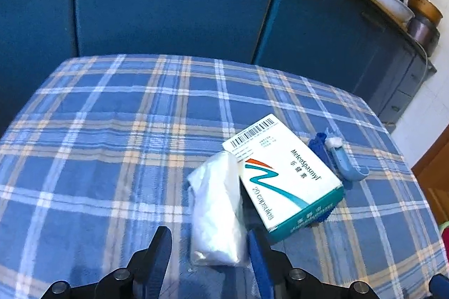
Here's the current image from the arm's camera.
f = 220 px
- If I flick the blue plaid cloth near (91, 166) sideways toward whichever left-or-right border of the image is farthest, does it go left or right?
- right
- If the blue plaid cloth near (91, 166) swapped spots with whatever lies at the centre of the frame, would the centre item head left or right?
- left
